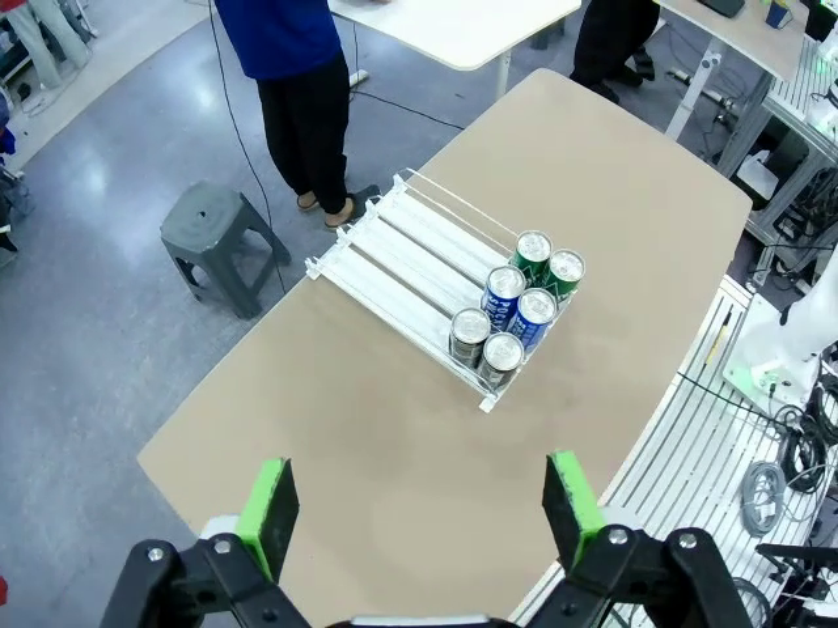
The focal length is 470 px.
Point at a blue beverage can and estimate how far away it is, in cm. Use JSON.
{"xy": [507, 281], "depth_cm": 61.7}
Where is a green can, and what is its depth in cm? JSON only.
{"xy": [533, 247], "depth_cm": 63.8}
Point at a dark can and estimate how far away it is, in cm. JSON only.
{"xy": [469, 323], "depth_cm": 61.5}
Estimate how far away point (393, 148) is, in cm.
208.4
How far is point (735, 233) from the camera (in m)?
0.82
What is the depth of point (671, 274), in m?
0.78
